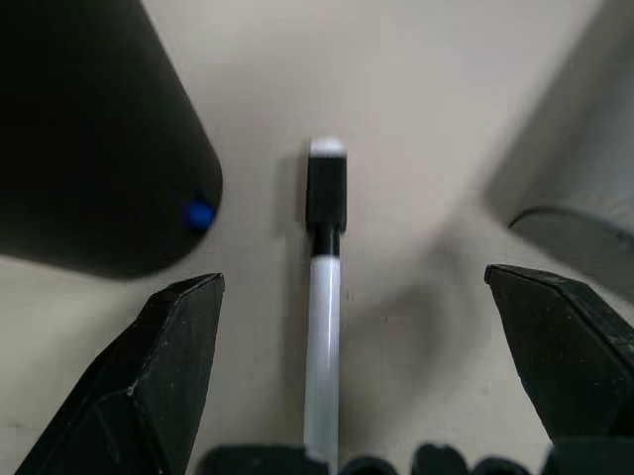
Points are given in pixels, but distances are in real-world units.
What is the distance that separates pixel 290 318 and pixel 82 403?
73mm

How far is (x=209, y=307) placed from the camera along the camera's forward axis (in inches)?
3.68

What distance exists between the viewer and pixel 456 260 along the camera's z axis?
0.125 m

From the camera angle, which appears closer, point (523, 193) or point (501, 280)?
point (501, 280)

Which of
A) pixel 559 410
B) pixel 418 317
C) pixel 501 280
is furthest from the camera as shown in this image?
pixel 418 317

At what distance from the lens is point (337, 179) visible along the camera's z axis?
127 millimetres

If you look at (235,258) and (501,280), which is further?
(235,258)

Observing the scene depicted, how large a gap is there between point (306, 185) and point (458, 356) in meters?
0.074

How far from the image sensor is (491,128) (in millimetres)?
138

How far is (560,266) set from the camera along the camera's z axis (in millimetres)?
122

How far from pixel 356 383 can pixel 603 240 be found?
0.079 metres

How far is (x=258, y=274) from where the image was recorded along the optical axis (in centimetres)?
13.0

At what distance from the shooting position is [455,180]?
134 millimetres

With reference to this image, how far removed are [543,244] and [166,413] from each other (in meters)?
0.111

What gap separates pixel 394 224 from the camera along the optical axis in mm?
131

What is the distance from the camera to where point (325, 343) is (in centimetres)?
11.2

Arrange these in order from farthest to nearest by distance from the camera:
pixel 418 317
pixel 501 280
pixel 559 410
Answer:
pixel 418 317 > pixel 501 280 > pixel 559 410

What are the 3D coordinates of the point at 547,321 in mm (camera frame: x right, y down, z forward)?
(47, 17, 78)

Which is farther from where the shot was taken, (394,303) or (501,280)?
(394,303)

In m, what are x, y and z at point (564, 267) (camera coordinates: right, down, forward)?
(0.077, 0.009, 0.120)

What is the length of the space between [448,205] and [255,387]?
86 mm

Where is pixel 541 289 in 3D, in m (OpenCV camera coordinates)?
(0.046, 0.010, 0.080)

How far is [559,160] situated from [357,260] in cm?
6.9
